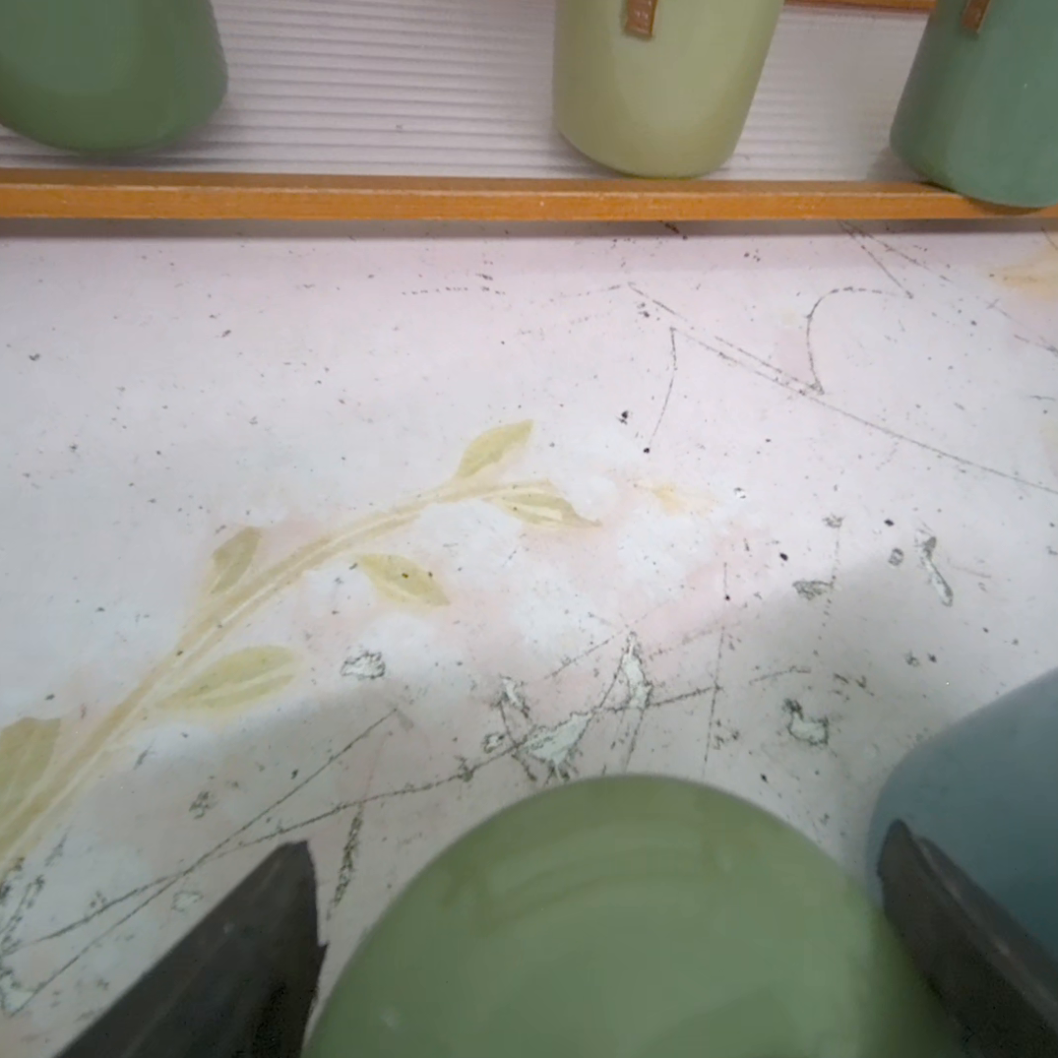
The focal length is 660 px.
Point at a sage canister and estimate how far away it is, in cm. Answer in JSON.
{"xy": [670, 2], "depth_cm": 20.4}
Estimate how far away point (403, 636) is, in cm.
16.7
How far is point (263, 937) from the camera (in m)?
0.080
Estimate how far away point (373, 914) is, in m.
0.137
